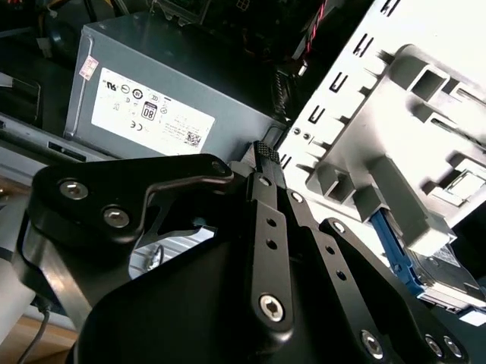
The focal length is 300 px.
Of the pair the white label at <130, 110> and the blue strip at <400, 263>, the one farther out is the blue strip.
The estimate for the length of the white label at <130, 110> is 7.7 cm.
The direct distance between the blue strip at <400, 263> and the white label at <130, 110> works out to 29.9 cm.
